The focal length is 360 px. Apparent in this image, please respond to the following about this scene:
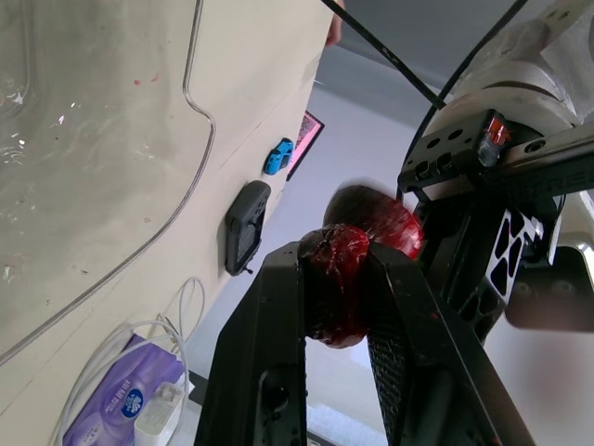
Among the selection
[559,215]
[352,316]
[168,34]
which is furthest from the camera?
[168,34]

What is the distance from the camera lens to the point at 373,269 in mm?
84

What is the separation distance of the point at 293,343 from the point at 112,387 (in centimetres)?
37.4

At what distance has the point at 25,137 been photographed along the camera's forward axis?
16.0 cm

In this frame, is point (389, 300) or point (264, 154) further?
point (264, 154)

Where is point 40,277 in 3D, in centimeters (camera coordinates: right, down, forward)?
(-14.7, 3.1, 20.6)

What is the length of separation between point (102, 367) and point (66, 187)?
0.732ft

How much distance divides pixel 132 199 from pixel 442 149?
0.712 feet

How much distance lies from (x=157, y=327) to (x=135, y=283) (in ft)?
0.44

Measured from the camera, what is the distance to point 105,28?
0.18 metres

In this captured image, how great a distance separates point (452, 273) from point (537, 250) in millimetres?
50

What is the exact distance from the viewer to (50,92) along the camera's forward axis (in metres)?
0.16

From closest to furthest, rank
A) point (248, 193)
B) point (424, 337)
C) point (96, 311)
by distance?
point (424, 337)
point (96, 311)
point (248, 193)

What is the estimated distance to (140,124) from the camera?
23.6 cm

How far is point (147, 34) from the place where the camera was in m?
0.21

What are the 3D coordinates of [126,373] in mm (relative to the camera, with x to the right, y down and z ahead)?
(-172, 152, 364)

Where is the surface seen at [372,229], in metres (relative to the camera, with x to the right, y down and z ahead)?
(0.021, 0.002, 0.101)

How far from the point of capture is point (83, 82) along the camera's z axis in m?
0.18

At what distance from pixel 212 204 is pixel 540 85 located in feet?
1.19

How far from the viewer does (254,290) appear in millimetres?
75

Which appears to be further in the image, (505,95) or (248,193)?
(248,193)

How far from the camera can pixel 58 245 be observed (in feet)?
0.69

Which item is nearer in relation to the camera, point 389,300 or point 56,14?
point 389,300
